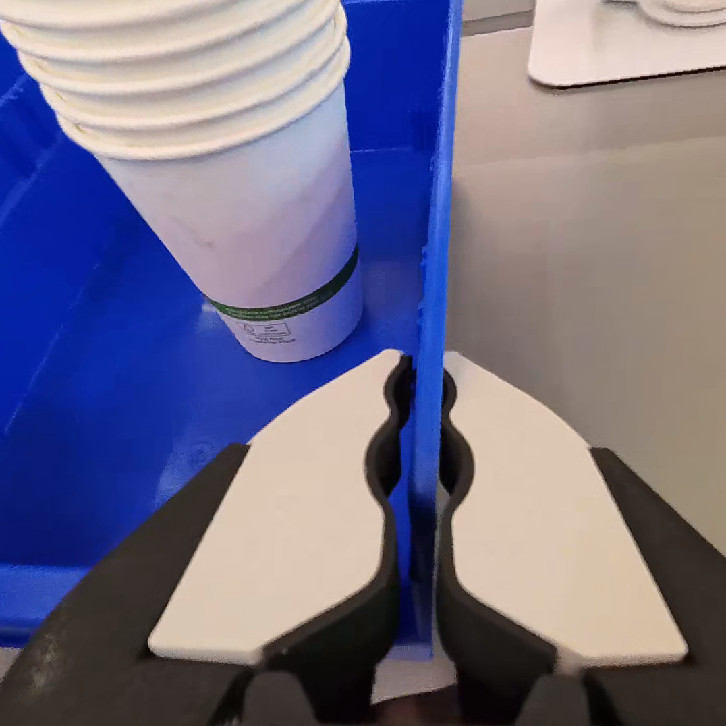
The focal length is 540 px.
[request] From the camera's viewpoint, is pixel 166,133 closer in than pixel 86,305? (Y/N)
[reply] Y
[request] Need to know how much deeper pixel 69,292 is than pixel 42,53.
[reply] 0.149 meters
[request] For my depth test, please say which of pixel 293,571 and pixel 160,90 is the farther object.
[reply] pixel 160,90
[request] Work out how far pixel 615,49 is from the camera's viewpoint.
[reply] 0.350 meters
